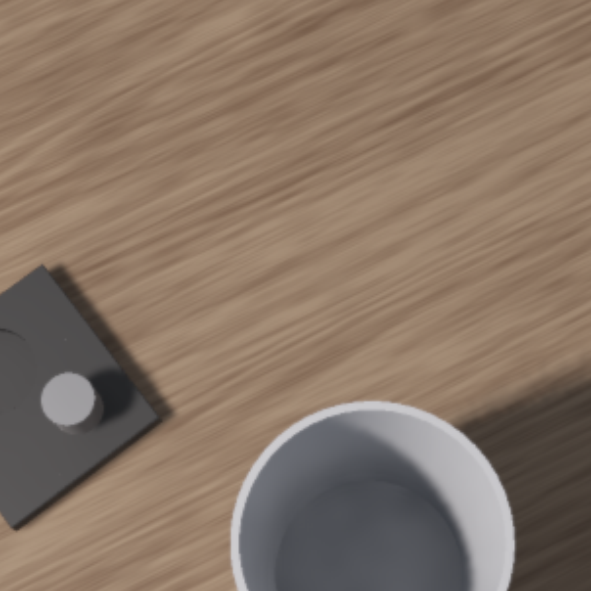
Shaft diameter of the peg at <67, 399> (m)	0.019m
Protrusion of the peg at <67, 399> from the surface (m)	0.019m
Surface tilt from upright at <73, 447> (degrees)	90°
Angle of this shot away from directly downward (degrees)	15°
